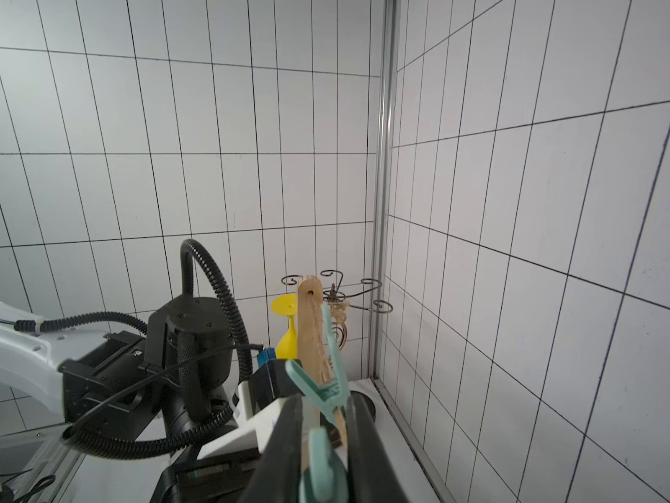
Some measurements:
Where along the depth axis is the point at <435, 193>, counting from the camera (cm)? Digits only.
55.9
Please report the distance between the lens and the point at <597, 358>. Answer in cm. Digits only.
30.8
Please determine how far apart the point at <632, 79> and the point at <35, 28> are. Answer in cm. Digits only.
87.4
